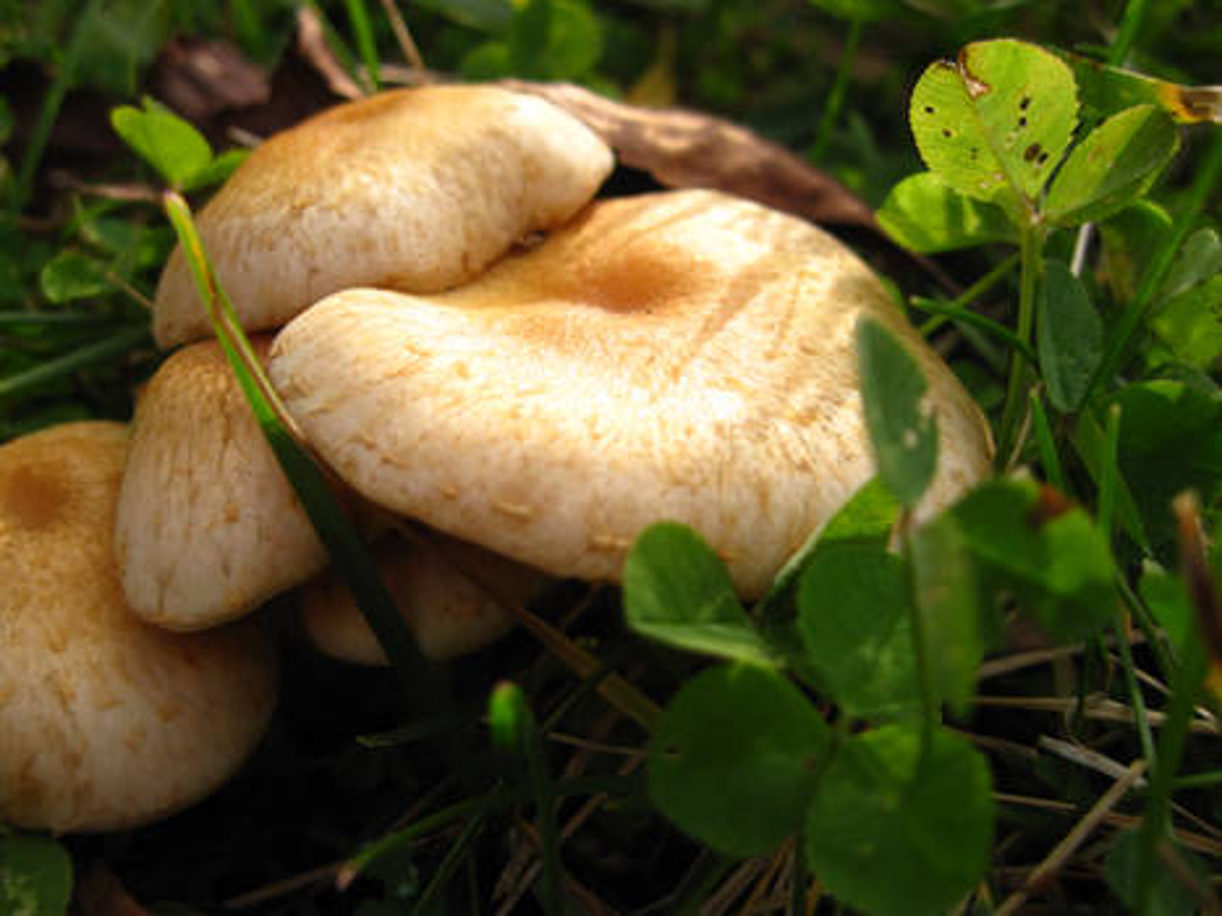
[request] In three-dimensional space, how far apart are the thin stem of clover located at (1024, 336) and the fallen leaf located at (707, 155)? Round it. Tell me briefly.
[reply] Estimated: 0.05 m.
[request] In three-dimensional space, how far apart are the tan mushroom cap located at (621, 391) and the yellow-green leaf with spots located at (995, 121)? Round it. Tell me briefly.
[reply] Estimated: 0.04 m.
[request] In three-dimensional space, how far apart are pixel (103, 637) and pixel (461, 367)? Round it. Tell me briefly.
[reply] Estimated: 0.04 m.
